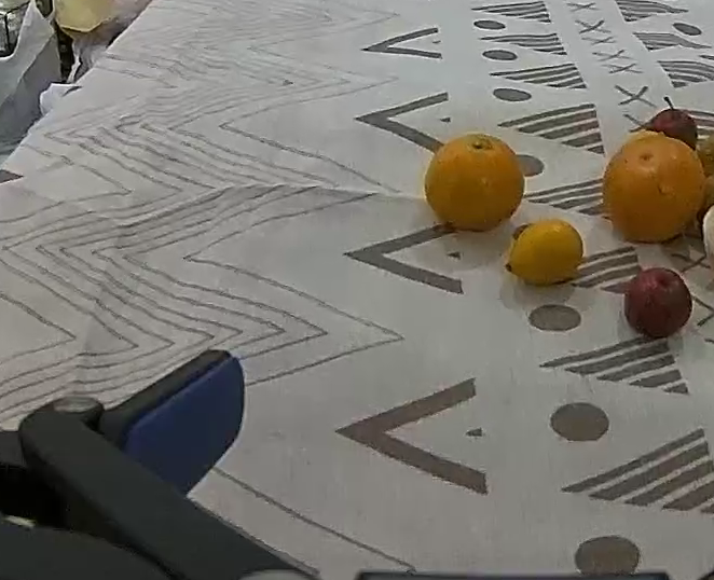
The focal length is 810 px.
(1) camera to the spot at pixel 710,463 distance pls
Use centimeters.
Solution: 23.4 cm, roughly.
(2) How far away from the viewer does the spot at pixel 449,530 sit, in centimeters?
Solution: I'd say 22.4 cm.
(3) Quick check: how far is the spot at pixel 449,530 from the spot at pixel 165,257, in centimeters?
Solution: About 15.6 cm apart.
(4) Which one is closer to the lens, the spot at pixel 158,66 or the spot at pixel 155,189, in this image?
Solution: I'd say the spot at pixel 155,189.
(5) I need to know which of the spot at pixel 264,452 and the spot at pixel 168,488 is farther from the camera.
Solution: Farther: the spot at pixel 264,452
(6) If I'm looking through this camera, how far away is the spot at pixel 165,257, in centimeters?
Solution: Close to 31.1 cm.
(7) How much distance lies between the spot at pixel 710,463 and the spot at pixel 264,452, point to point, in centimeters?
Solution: Around 13.8 cm.
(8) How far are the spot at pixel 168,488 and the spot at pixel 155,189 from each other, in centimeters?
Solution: ~27.6 cm
